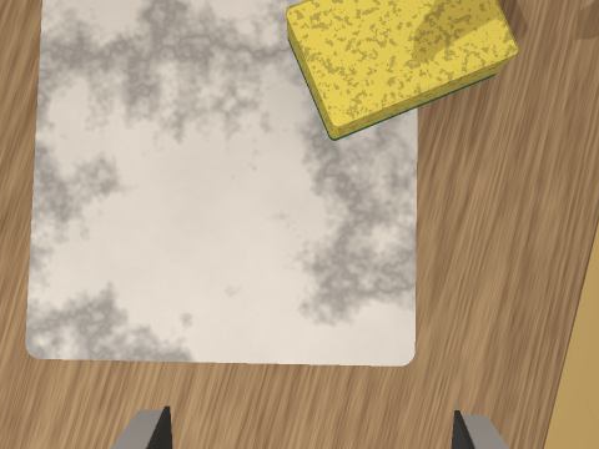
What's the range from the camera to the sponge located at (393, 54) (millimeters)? 298 millimeters.
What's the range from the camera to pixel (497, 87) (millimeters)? 336 millimeters.
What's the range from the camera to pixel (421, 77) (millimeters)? 297 millimeters.
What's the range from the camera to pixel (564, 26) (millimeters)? 338 millimeters.
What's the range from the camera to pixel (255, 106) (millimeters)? 337 millimeters.
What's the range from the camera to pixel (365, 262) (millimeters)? 331 millimeters.
